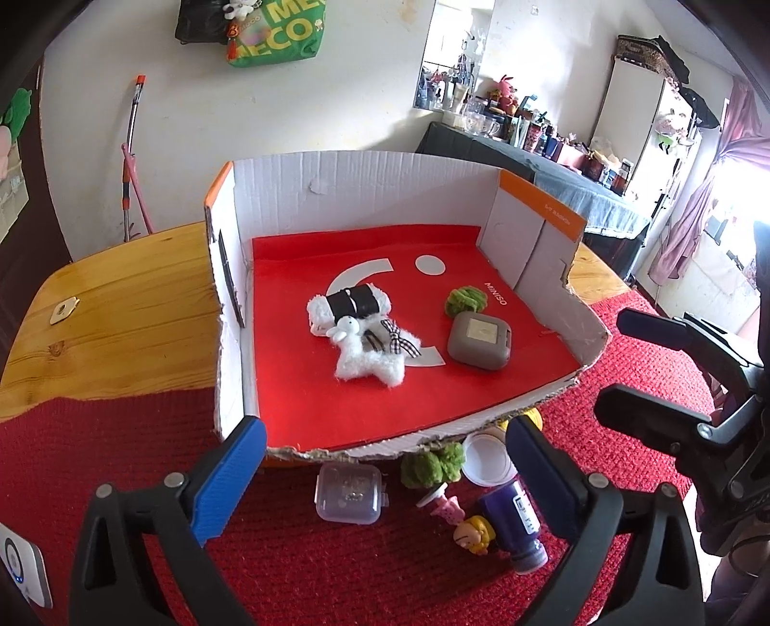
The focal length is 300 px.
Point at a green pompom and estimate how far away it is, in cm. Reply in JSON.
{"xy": [465, 299], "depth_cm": 23.8}
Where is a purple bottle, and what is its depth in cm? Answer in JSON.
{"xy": [515, 522], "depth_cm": 12.4}
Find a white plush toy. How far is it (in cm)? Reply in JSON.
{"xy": [367, 359], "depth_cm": 19.2}
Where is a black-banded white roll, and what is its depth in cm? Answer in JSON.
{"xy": [353, 300], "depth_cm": 22.0}
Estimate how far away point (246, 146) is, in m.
0.929
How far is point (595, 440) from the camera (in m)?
0.188
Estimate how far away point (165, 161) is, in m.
0.800
